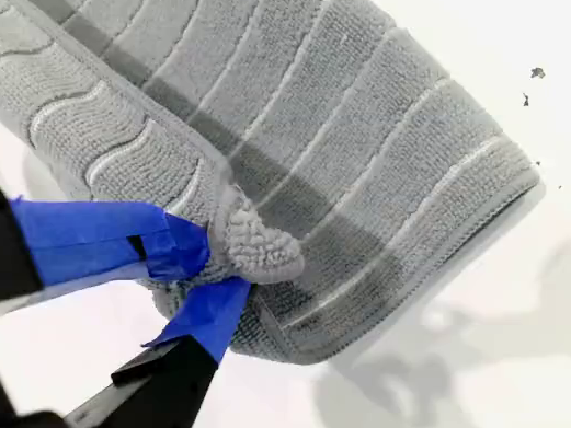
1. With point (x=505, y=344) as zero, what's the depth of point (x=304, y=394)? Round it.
4 centimetres
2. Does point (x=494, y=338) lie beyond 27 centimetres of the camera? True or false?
false
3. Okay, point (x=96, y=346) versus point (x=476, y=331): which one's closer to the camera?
point (x=476, y=331)
